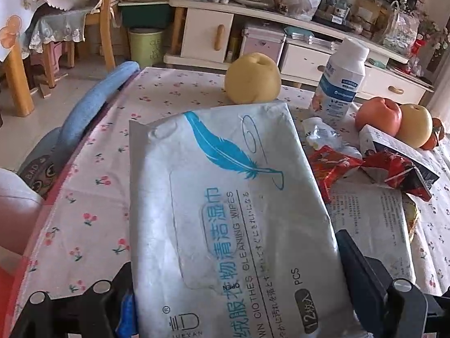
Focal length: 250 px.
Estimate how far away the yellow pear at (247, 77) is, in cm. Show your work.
Real span ≈ 7.6 cm
Endpoints: (224, 80), (280, 75)
Span in pixels = √((280 − 224)² + (80 − 75)²) = 56 px
Depth = focal length × real span / span in pixels = 250 × 7.6 / 56 = 33.9 cm
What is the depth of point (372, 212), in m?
0.212
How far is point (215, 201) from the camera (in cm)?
10.4
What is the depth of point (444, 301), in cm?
6.3
